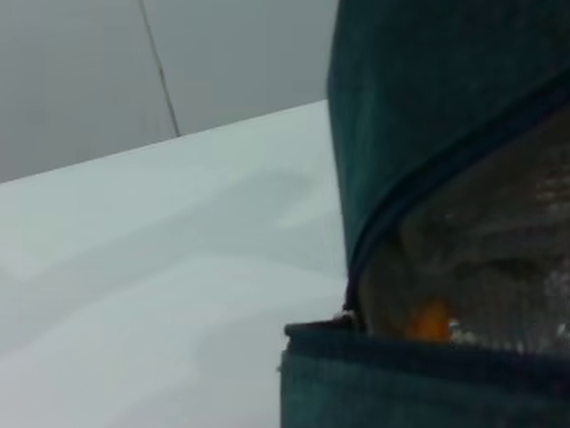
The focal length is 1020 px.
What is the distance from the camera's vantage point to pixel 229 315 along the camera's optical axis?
19.44 inches

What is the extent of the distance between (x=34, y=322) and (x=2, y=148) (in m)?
0.979

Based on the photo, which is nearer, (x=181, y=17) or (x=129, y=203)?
(x=129, y=203)

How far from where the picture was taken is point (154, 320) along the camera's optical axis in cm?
50.0

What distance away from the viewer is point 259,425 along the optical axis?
1.359 ft

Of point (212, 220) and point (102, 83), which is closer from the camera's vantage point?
point (212, 220)

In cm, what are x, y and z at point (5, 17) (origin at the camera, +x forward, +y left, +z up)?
(135.9, 37.6, 26.5)

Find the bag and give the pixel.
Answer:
[516,34]

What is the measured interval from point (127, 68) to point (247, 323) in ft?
3.207

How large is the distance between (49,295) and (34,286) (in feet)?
0.052

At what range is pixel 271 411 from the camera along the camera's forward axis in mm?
421

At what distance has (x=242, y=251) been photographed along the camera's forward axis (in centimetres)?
55.1

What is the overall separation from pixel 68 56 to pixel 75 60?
0.034 ft

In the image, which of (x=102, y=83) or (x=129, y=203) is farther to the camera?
(x=102, y=83)

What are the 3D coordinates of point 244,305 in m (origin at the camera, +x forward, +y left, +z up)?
(0.500, 0.020, -0.045)

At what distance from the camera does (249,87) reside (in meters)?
1.429

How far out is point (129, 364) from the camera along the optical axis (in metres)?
0.469

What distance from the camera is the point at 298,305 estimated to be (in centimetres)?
49.1
